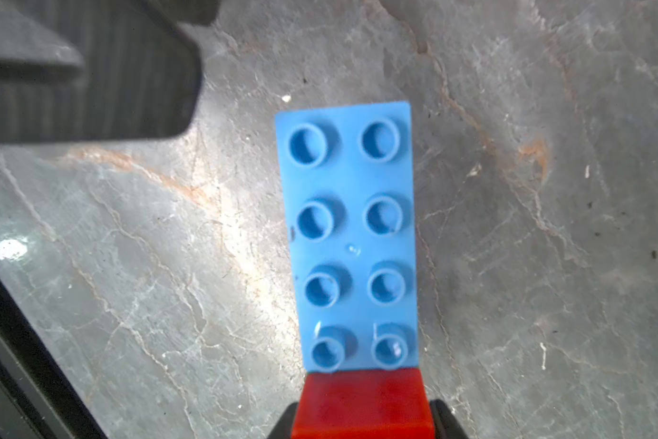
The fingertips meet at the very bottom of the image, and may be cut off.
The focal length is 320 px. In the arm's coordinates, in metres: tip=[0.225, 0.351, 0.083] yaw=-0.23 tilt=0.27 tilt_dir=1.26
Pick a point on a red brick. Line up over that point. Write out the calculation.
Red brick: at (361, 415)
Spot straight below the gripper: (367, 417)
Offset right in the image ≈ -0.003 m
Offset up in the image ≈ 0.016 m
Image right, in the arm's axes = (cos(yaw), sin(yaw)) = (cos(-0.23), sin(-0.23)) = (0.974, -0.228)
Image up, in the arm's axes = (-sin(yaw), cos(yaw)) = (0.228, 0.974)
Move = offset right · image right + offset up · image up = -0.003 · (0.974, -0.228) + 0.016 · (0.228, 0.974) = (0.001, 0.016) m
Target = tip + move = (0.225, 0.351) + (0.001, 0.016) = (0.226, 0.367) m
Distance to move = √(0.001² + 0.016²) = 0.016 m
Already lined up (within 0.02 m)? 0.016 < 0.02, so yes
